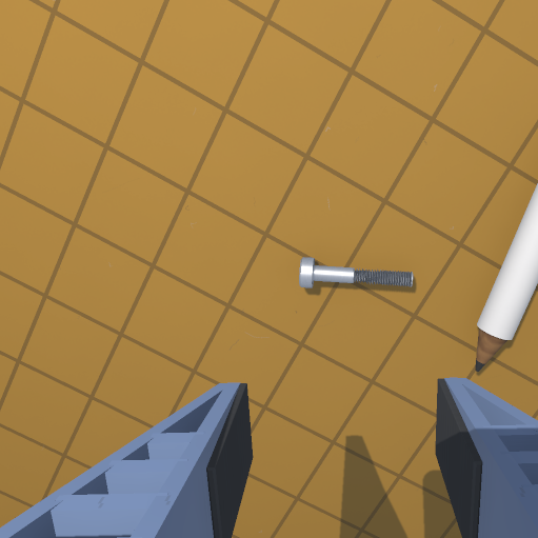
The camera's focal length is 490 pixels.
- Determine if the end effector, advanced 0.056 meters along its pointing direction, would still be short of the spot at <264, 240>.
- Yes
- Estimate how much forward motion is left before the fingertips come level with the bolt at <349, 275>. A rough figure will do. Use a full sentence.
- The forward offset of the bolt at <349, 275> from the gripper's fingertips along the gripper's pointing direction is 9 centimeters.
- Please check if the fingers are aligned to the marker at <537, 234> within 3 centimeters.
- No
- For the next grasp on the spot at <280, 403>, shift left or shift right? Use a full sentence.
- The spot at <280, 403> lies to the gripper's left.
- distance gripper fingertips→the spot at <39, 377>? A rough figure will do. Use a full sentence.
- Right now, the spot at <39, 377> is 17 centimeters from the gripper tips.
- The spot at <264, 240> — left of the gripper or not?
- Yes
